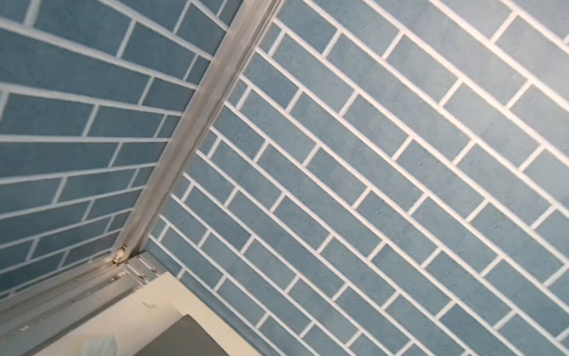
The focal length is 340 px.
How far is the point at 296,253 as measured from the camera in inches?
20.79

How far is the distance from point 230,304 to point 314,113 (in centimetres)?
32.7

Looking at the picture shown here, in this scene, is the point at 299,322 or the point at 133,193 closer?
the point at 133,193

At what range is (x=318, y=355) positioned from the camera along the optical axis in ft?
1.755

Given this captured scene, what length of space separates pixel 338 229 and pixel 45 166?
0.369 m

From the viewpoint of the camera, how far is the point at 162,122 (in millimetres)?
466

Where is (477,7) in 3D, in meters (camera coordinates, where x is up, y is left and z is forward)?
(0.185, -0.227, 0.433)

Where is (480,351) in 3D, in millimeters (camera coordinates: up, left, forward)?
(-234, -280, 467)

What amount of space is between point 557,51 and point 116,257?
0.648 meters

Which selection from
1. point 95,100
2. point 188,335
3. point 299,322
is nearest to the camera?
point 95,100

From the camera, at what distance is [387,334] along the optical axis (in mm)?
502

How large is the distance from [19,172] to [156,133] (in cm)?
18.4

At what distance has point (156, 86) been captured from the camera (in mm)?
412

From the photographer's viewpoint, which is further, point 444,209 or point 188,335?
point 444,209

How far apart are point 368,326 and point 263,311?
0.173 meters

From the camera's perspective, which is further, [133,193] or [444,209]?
[133,193]

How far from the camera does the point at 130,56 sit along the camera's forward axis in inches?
13.65

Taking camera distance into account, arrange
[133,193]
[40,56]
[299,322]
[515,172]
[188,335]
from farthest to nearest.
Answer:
[299,322] > [133,193] > [515,172] > [188,335] > [40,56]

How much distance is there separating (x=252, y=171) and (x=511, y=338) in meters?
0.430

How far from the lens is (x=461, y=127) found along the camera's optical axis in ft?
1.472

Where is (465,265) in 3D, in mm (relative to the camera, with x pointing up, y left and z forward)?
(-116, -250, 465)

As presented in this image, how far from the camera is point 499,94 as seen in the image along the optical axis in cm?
43.5

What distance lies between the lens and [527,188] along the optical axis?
17.17 inches
